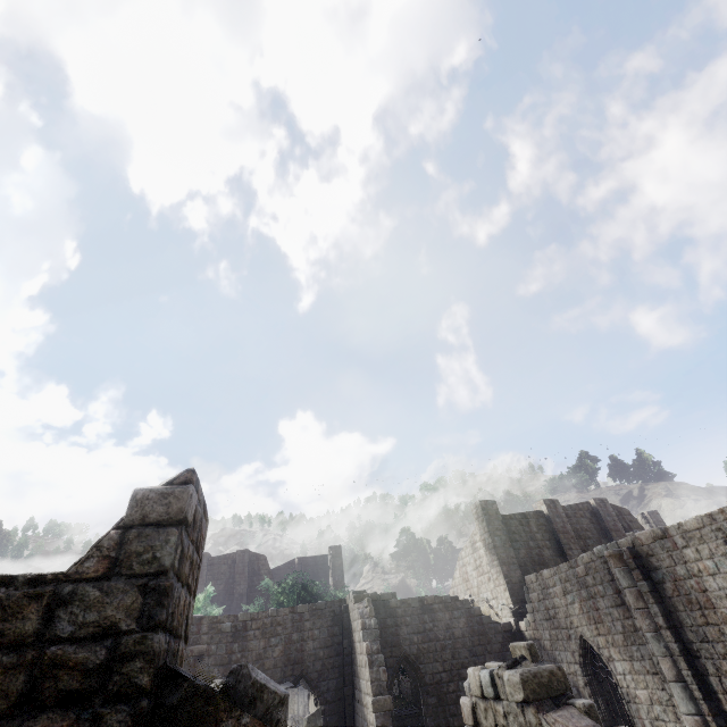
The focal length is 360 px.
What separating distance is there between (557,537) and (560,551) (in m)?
0.82

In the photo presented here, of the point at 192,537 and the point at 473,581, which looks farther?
the point at 473,581

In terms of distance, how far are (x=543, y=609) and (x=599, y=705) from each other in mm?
3801

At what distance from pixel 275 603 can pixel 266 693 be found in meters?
33.4

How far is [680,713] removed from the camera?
39.0 feet

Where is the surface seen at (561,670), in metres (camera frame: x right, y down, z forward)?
(3.06, 4.74, 5.61)

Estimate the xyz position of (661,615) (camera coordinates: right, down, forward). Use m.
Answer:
(10.31, 8.70, 12.56)

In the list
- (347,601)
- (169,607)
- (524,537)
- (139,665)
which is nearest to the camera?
(139,665)

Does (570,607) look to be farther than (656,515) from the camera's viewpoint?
No

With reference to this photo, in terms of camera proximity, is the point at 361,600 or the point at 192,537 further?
the point at 361,600

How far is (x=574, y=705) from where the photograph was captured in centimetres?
512

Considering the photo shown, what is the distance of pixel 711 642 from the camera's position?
1137cm

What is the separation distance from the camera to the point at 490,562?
919 inches

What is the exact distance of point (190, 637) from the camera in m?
17.7

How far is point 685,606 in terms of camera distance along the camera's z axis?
1215cm

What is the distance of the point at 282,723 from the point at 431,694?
2100cm

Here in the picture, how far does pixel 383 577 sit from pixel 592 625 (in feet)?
233

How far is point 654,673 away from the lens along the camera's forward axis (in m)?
13.0

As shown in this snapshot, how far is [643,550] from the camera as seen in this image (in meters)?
13.6

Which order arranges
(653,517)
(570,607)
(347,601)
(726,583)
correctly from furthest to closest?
1. (653,517)
2. (347,601)
3. (570,607)
4. (726,583)

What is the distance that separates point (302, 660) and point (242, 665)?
19.5 metres

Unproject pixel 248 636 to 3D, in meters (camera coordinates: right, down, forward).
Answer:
(-5.79, 13.72, 18.25)

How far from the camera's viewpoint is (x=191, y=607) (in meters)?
3.60
